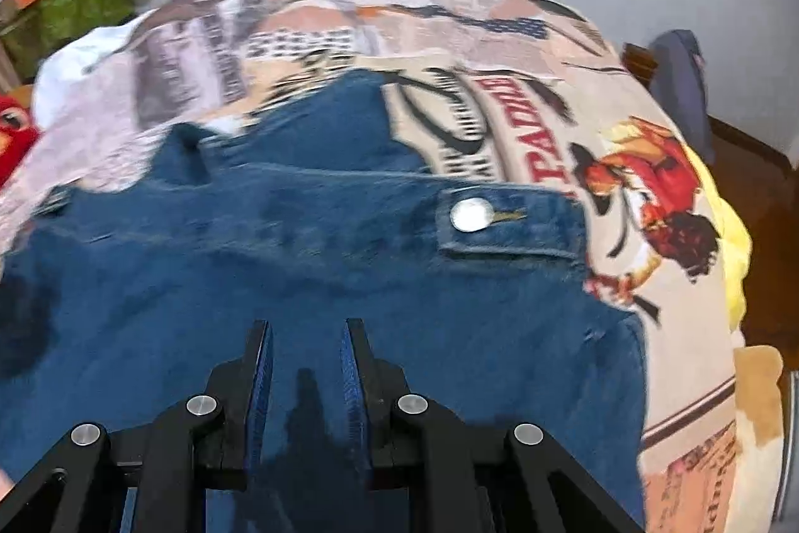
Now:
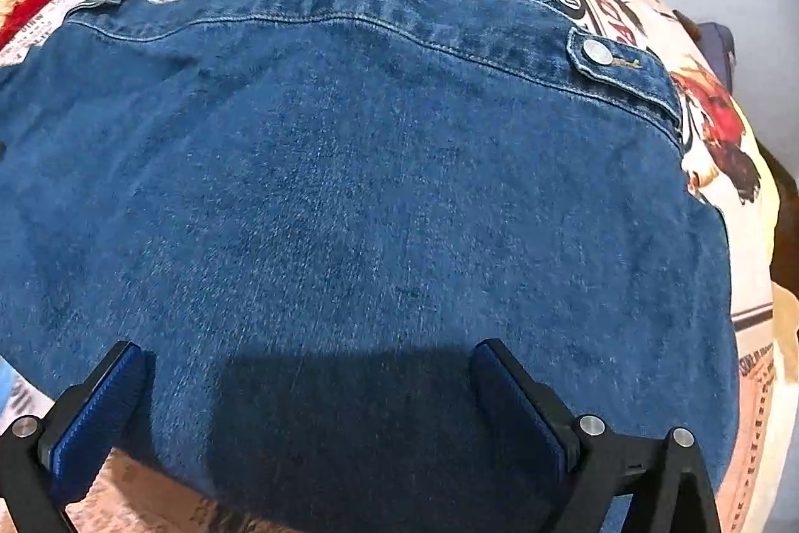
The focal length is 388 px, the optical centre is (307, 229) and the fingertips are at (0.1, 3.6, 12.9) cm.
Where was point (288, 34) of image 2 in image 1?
[175, 262]
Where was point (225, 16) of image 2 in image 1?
[131, 234]
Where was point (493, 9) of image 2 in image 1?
[355, 199]
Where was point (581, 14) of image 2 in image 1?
[479, 144]
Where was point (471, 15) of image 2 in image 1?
[335, 208]
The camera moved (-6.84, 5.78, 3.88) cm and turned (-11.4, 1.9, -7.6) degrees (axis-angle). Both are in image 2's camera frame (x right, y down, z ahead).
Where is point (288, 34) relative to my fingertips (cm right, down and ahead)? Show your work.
Same point in image 1: (175, 262)
Lens distortion: too large to triangulate
Depth by eye ~ 15.7 cm
Right of the camera ~ -0.9 cm
Down from the camera ~ -8.7 cm
Offset = (right, down, depth) - fingertips = (-0.9, -8.7, 15.7) - (0.1, 3.6, 12.9) = (-1.0, -12.3, 2.8) cm
If I closed now, would that point be between the fingertips? no
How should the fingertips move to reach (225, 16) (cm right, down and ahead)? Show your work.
Same point in image 1: (131, 234)
Lens distortion: too large to triangulate
Depth by eye ~ 16.9 cm
Right of the camera ~ -4.1 cm
Down from the camera ~ -10.6 cm
Offset = (right, down, depth) - fingertips = (-4.1, -10.6, 16.9) - (0.1, 3.6, 12.9) = (-4.2, -14.2, 4.0) cm
If I closed now, would that point be between the fingertips? no
